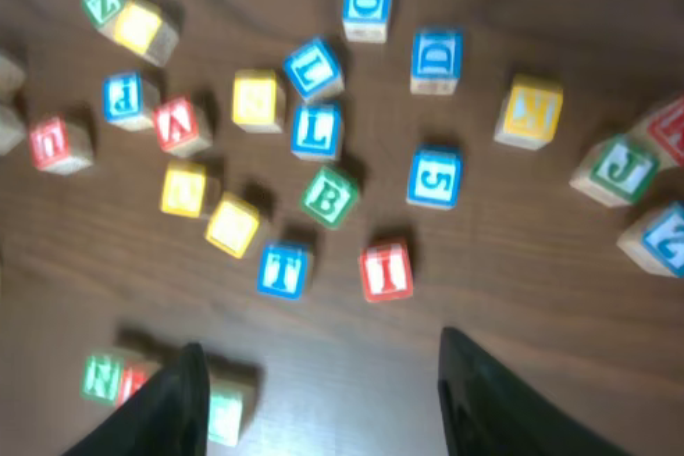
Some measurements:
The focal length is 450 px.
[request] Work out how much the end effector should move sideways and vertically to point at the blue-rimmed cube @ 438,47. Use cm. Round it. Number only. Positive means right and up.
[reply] 8, 4
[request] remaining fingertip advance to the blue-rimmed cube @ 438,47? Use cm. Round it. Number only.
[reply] 24
